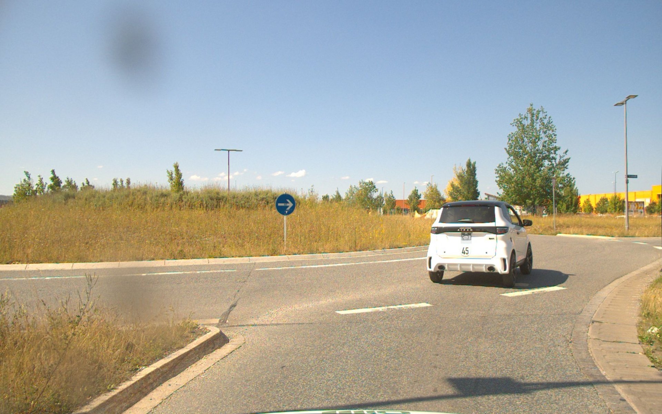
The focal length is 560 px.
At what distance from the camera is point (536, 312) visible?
7544 mm

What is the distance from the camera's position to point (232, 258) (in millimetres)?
13601

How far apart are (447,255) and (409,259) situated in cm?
449

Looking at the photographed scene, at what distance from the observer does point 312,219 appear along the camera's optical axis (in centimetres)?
1940

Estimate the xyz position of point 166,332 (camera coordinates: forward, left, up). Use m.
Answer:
(5.65, 1.73, -1.24)

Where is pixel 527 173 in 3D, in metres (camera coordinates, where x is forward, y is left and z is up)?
(52.32, -17.94, 2.74)

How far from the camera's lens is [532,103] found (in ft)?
174

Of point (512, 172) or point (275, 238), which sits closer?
point (275, 238)

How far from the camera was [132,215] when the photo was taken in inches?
704

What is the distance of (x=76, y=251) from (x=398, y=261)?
312 inches

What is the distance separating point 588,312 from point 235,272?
694 centimetres

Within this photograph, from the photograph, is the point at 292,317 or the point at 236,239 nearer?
the point at 292,317

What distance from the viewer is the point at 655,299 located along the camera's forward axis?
7.44m

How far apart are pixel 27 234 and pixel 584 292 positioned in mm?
15227

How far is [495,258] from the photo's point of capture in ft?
30.7

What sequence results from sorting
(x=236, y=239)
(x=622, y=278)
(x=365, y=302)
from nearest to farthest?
(x=365, y=302), (x=622, y=278), (x=236, y=239)

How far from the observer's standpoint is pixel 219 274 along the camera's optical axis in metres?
11.4

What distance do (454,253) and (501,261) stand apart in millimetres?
801

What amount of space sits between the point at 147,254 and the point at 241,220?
4.86m

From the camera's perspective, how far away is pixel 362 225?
19949 mm

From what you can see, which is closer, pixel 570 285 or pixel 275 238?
pixel 570 285

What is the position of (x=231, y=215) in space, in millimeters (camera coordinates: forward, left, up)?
(19482, 3679, -389)

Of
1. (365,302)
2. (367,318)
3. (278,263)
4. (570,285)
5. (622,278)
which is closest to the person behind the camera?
(367,318)
